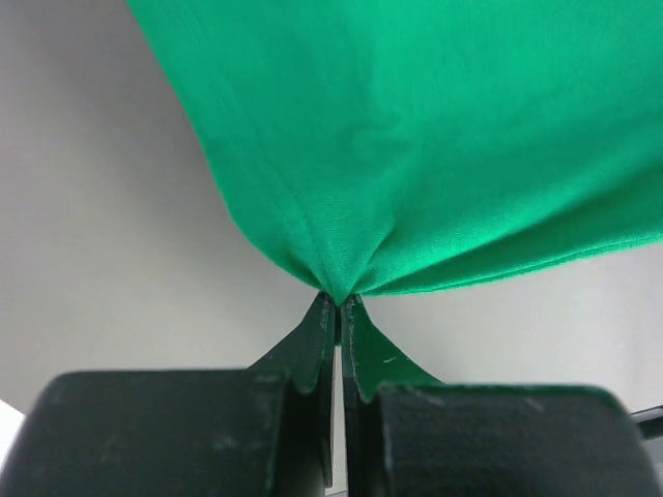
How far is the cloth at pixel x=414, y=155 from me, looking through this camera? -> 0.16 m
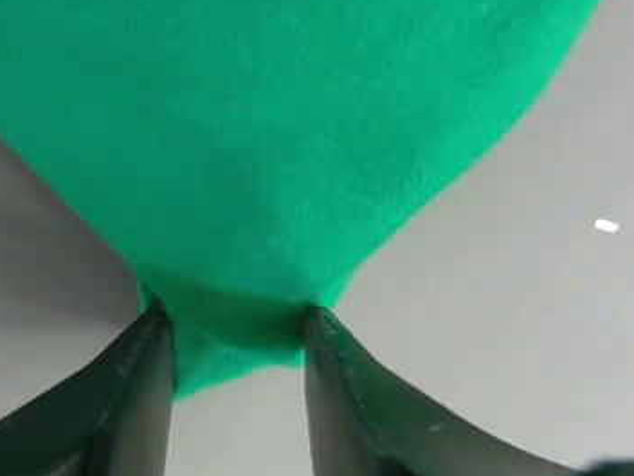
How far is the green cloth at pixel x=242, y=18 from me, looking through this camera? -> 0.11 m
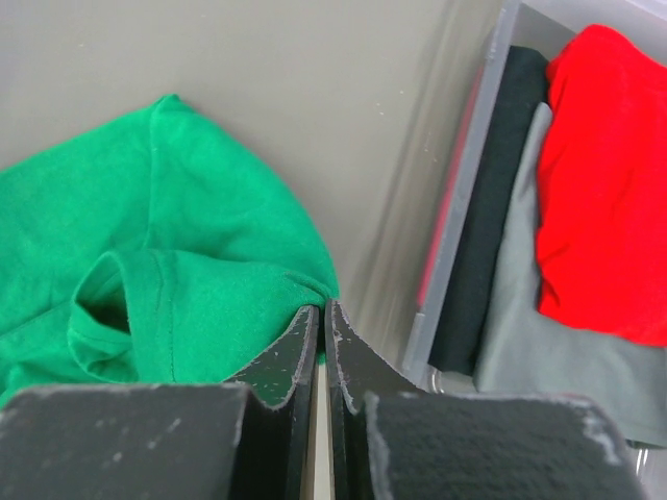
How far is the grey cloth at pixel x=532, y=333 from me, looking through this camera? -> 0.30 m
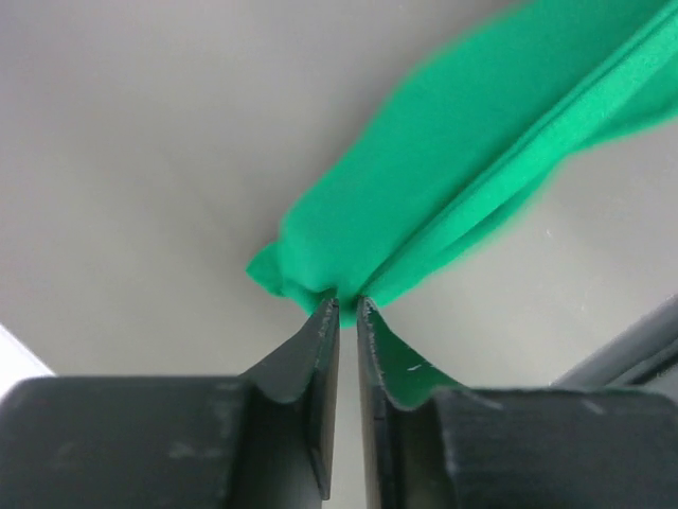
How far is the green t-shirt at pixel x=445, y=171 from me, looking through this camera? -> 0.26 m
